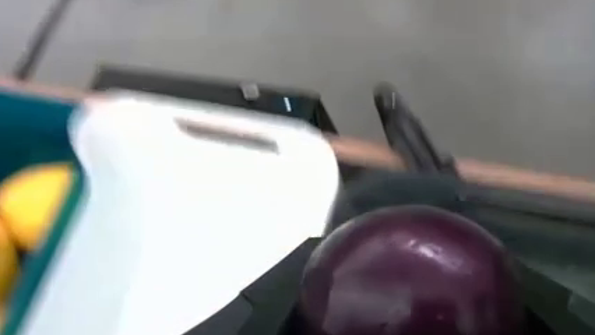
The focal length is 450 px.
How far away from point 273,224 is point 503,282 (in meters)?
0.18

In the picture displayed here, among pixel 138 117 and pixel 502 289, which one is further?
pixel 138 117

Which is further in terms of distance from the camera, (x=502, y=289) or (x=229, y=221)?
(x=229, y=221)

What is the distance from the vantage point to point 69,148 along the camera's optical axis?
34.4 cm

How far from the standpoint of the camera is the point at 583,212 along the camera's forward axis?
0.15 metres

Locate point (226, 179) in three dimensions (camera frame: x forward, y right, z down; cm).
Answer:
(25.5, -3.8, 0.7)

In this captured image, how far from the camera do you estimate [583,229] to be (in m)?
0.16

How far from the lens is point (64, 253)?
0.23 m

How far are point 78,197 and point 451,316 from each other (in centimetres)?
22.7

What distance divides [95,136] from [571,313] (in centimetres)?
23.6

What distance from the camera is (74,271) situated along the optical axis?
0.23 meters

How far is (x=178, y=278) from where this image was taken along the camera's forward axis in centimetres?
24.0

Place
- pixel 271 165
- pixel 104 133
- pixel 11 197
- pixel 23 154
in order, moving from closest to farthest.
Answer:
pixel 271 165, pixel 104 133, pixel 11 197, pixel 23 154

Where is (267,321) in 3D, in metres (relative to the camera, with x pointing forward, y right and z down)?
(0.065, -0.004, 0.022)

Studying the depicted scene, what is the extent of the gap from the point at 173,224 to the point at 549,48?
0.75m

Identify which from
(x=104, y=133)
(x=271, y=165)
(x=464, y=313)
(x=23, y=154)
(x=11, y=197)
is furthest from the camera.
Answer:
(x=23, y=154)

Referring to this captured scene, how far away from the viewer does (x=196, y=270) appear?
0.787ft

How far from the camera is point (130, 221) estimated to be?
0.835 ft

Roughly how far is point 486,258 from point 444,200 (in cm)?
10.7

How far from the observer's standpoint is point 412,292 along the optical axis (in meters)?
0.07

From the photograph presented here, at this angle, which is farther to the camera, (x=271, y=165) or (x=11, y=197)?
(x=11, y=197)

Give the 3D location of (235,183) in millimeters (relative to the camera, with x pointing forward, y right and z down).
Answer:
(254, -33, 9)

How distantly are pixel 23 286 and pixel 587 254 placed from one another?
257 mm
